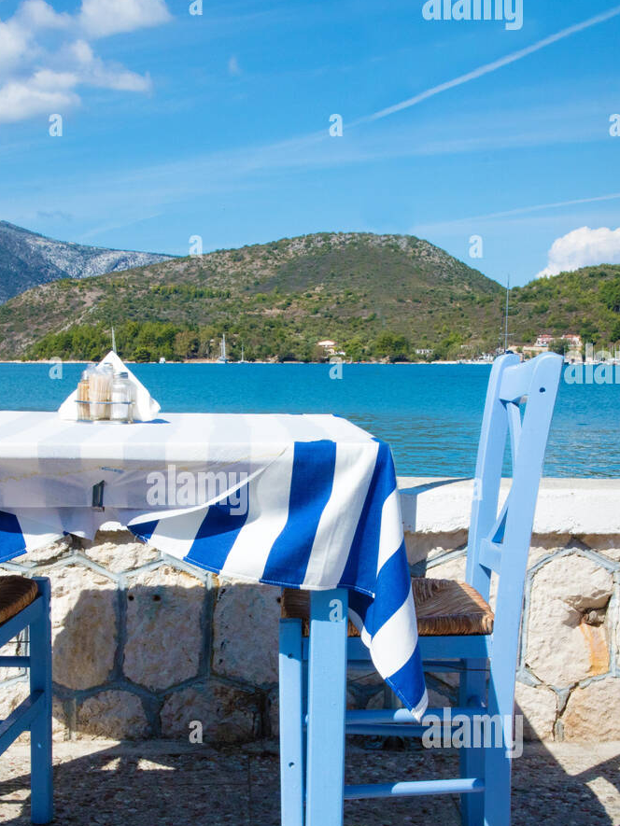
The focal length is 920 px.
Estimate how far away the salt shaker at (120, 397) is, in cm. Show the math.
Opposite edges: (123, 373), (120, 422)
Real size ~ 11.4 cm
Size in pixels = sqrt((123 - 120)**2 + (422 - 373)**2) = 49 px
Depth = focal length * real size / size in pixels = 920 * 11.4 / 49 = 214.0 cm
